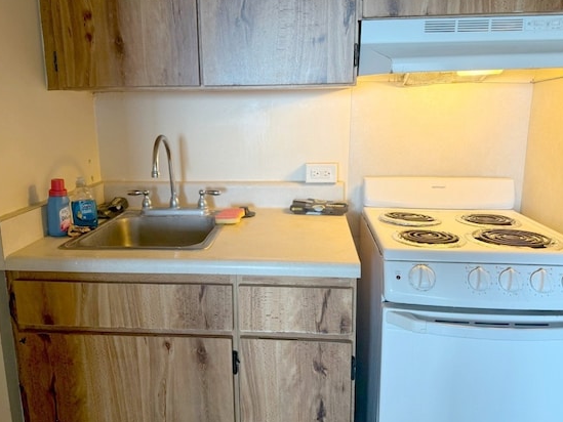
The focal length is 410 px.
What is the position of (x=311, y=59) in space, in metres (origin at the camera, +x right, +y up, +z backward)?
(0.10, 0.51, -1.35)

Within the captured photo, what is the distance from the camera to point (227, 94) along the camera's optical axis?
173 centimetres

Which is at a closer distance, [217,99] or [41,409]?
[41,409]

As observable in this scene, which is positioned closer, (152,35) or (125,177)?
(152,35)

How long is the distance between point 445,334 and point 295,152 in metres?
0.94

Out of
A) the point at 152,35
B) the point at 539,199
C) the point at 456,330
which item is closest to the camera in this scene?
the point at 456,330

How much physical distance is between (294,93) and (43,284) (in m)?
1.18

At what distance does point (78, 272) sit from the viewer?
119 centimetres

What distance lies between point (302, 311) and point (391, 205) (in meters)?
0.74

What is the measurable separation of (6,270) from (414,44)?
145cm

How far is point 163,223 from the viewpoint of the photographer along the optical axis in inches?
66.5

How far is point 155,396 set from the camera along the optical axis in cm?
125

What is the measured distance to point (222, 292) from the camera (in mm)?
1183

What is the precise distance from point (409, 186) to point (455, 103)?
15.3 inches

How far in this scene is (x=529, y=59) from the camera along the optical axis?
1246mm

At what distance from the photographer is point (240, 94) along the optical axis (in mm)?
1728

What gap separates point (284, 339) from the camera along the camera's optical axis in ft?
3.92

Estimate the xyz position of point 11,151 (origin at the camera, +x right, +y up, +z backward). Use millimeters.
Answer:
(-855, 190, -1244)

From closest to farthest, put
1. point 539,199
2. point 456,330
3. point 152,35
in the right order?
1. point 456,330
2. point 152,35
3. point 539,199

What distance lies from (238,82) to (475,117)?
3.26 feet

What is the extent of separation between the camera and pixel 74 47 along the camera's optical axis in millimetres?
1375

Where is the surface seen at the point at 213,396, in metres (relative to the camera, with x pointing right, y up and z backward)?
(-0.21, -0.57, -1.24)

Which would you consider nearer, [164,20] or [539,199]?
[164,20]
